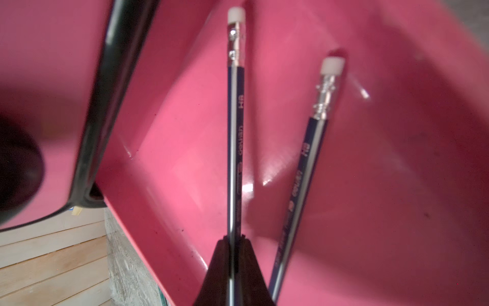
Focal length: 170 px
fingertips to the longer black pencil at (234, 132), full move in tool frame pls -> left by 0.001 meters, then up by 0.061 meters, then forward by 0.007 meters
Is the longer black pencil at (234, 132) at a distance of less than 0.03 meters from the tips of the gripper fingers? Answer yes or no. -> no
